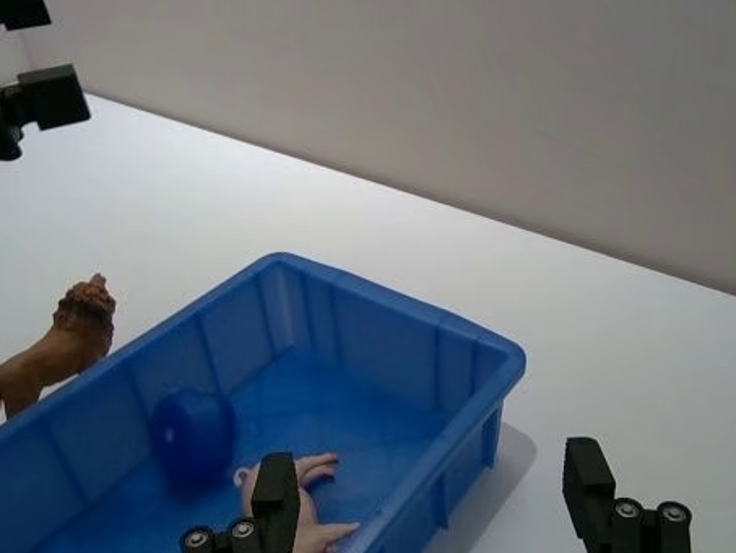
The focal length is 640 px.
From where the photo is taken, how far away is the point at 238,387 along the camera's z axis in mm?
404

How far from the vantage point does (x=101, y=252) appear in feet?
1.84

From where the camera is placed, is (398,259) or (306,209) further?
(306,209)

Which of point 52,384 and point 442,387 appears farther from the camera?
point 52,384

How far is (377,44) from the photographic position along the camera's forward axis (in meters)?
0.57

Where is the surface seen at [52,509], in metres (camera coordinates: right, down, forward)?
(-0.156, 0.116, 0.321)

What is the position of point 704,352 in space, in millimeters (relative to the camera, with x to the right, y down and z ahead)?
(223, 50, 408)

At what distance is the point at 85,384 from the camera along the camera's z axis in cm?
31.8

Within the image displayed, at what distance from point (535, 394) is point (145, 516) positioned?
23.2 centimetres

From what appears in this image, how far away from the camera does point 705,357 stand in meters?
0.41

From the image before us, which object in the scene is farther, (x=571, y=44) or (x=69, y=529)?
(x=571, y=44)

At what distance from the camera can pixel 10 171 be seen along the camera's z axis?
702 mm

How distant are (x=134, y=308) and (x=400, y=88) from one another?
29.1 cm

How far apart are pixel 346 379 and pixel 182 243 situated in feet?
0.78

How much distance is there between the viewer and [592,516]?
0.15m

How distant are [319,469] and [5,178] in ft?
1.77

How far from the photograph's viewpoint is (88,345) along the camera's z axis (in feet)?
1.28

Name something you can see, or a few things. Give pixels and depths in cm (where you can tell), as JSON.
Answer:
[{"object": "box", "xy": [384, 311], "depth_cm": 35.9}, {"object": "brown doll", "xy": [49, 360], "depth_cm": 37.6}, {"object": "pink doll", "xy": [303, 519]}]
